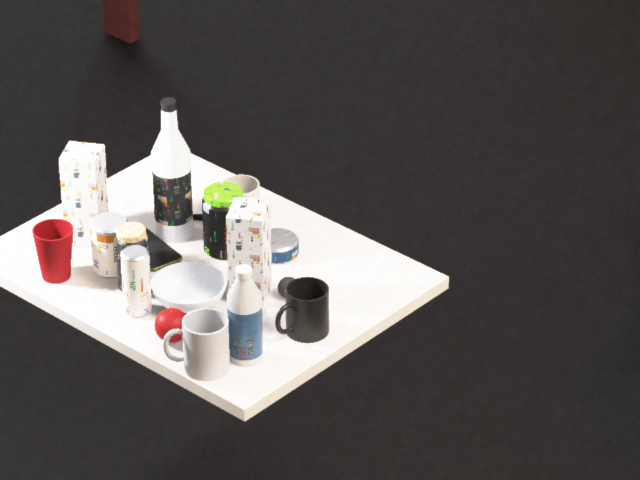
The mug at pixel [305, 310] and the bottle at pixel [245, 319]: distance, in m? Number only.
0.14
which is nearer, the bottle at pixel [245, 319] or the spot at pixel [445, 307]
bottle at pixel [245, 319]
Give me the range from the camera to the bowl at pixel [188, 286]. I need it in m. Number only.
4.77
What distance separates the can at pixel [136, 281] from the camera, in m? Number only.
4.65
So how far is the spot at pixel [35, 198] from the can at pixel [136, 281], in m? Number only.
1.80
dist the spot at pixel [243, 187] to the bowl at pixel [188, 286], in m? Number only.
0.29
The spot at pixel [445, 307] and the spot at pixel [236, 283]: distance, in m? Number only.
1.55
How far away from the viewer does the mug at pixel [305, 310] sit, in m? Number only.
4.59
